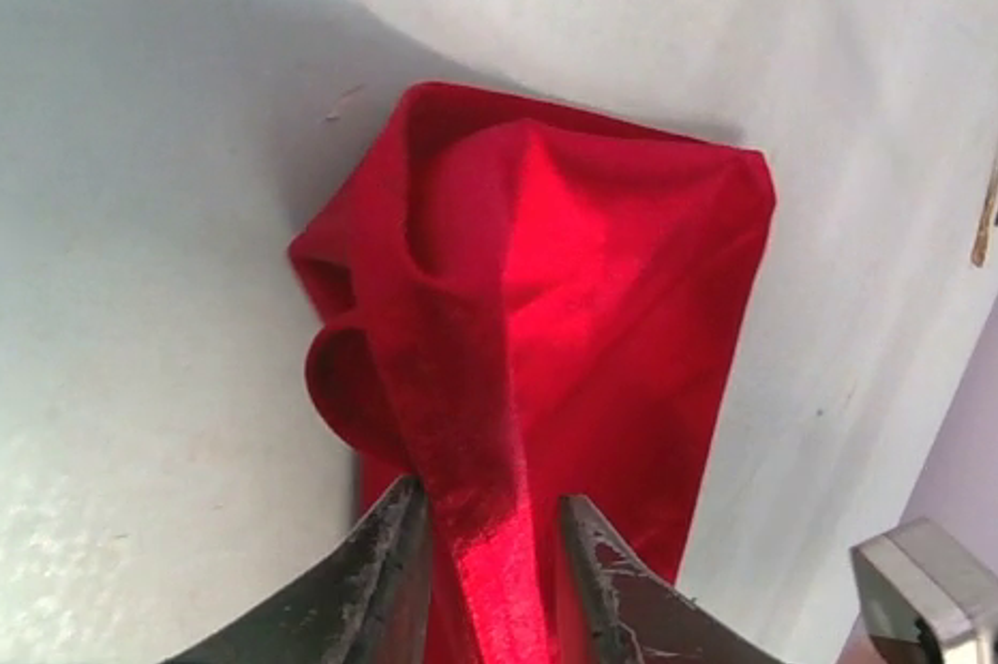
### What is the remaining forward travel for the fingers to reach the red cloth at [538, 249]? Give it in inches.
about 3.4in

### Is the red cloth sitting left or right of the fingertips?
right

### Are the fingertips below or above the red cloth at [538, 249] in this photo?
below

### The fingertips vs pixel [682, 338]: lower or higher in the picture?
lower

